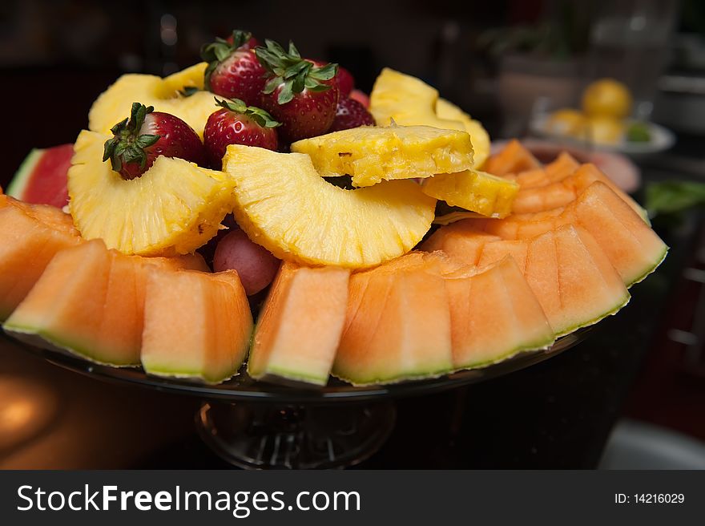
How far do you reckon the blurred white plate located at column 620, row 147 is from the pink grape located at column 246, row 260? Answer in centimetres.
around 78.5 cm
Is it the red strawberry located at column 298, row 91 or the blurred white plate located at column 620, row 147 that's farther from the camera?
the blurred white plate
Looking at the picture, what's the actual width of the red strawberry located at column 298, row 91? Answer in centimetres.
around 3.7 cm
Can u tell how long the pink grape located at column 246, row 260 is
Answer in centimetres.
around 2.8 cm
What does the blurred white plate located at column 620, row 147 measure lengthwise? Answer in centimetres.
around 17.0 cm
